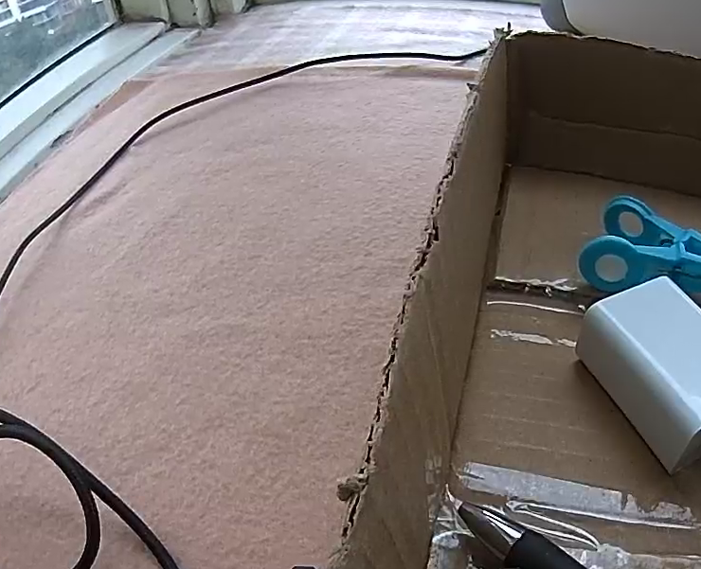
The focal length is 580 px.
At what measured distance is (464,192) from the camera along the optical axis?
14.8 centimetres

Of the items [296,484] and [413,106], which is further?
[413,106]

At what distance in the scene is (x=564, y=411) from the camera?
0.150 metres

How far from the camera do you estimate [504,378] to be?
0.161m

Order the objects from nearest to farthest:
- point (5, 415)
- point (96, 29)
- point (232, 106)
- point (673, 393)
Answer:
1. point (673, 393)
2. point (5, 415)
3. point (232, 106)
4. point (96, 29)

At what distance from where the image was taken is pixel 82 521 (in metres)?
0.149

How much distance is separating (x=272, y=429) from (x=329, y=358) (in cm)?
2.9

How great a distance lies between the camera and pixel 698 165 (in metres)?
0.211

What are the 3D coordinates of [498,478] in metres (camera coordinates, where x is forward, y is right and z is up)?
(0.138, 0.038, -0.049)

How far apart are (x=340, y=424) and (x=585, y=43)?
170 millimetres

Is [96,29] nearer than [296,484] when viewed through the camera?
No

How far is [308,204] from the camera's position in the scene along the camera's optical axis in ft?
0.797

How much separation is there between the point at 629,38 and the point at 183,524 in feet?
1.192

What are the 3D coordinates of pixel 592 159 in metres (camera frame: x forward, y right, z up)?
(0.227, 0.099, 0.057)

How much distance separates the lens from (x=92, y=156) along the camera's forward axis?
322 millimetres

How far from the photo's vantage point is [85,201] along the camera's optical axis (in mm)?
282

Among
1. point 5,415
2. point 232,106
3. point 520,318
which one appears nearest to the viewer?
point 5,415

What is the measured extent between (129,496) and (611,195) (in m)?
0.207

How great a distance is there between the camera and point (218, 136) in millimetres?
305

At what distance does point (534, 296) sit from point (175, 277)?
132mm

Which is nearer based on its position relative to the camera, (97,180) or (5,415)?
(5,415)

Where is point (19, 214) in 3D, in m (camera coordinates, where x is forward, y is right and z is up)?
(0.291, -0.185, 0.050)

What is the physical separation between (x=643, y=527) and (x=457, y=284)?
0.077 metres
